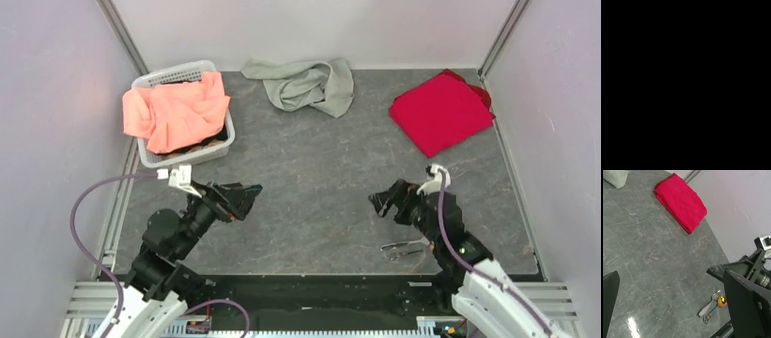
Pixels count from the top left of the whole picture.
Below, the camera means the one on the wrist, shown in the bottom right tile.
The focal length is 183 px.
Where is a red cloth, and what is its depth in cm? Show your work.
Position in the image: (680, 203)
Edge pixels: (663, 180), (700, 222)
Size in pixels = √((700 − 663)² + (222 − 180)²) = 56 px
True size ≈ 22.7 cm
Depth = focal length × true size ÷ size in pixels = 183 × 22.7 ÷ 56 = 74.2 cm
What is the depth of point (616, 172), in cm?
52.1
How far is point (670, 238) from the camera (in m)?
0.61
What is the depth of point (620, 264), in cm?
41.4
